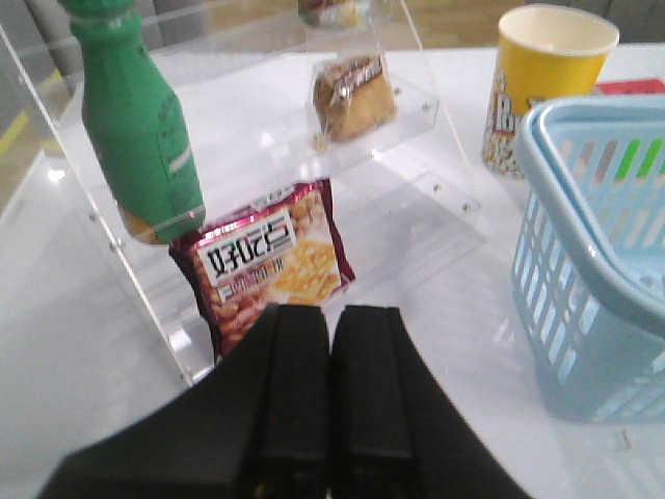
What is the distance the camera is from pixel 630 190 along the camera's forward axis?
461 millimetres

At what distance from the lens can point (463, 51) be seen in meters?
0.886

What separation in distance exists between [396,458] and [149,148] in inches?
12.50

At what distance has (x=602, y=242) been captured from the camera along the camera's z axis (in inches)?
11.70

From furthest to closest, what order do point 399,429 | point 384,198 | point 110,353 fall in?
point 384,198 → point 110,353 → point 399,429

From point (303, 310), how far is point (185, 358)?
14.68 inches

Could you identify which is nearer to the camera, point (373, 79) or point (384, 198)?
point (373, 79)

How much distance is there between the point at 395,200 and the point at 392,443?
0.542 m

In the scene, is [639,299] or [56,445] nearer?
[639,299]

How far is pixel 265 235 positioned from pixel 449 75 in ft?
1.788

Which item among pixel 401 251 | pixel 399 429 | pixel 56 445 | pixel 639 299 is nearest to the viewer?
pixel 399 429

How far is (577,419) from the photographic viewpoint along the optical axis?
0.410 meters

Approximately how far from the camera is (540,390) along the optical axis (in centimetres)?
43.1

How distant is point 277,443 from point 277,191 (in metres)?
0.364

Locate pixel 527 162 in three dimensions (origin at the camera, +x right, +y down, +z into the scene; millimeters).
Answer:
(139, -46, 368)

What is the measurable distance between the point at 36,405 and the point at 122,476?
1.439 ft

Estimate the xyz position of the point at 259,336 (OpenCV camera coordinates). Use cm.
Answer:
(-1.4, 2.1, 9.8)

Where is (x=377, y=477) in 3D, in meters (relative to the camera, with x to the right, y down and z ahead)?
(0.006, 0.035, 0.072)

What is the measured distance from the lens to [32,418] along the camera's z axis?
41.4 centimetres

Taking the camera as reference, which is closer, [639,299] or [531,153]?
[639,299]

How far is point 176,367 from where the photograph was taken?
0.447 metres

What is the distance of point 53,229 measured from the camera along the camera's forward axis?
0.571 metres

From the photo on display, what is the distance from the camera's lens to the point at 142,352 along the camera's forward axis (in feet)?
1.503
